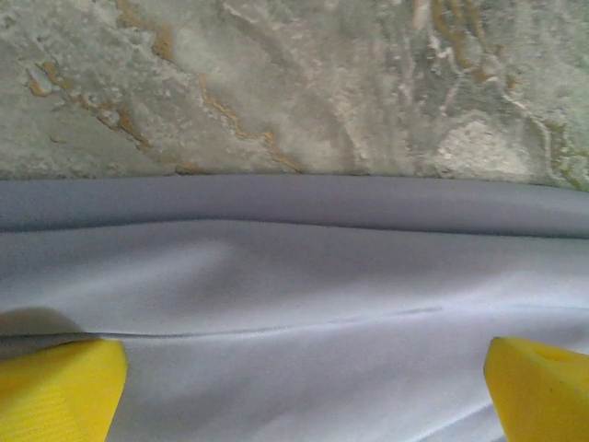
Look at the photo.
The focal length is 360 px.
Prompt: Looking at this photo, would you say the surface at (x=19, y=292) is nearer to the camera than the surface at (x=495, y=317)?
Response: yes

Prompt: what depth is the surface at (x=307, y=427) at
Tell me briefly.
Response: The scene depth at the surface at (x=307, y=427) is 5.0 inches.

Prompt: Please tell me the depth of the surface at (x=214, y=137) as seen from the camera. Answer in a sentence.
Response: Measured from the camera, the surface at (x=214, y=137) is 3.5 inches away.

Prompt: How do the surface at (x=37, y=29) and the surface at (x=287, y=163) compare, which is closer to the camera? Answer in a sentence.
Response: Of the two, the surface at (x=37, y=29) and the surface at (x=287, y=163), the one nearest the camera is the surface at (x=37, y=29).

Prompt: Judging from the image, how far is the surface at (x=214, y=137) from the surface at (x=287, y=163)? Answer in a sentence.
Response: The surface at (x=214, y=137) and the surface at (x=287, y=163) are 0.8 inches apart.

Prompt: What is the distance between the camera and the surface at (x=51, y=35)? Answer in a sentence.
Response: The z-distance from the camera to the surface at (x=51, y=35) is 2.7 inches.

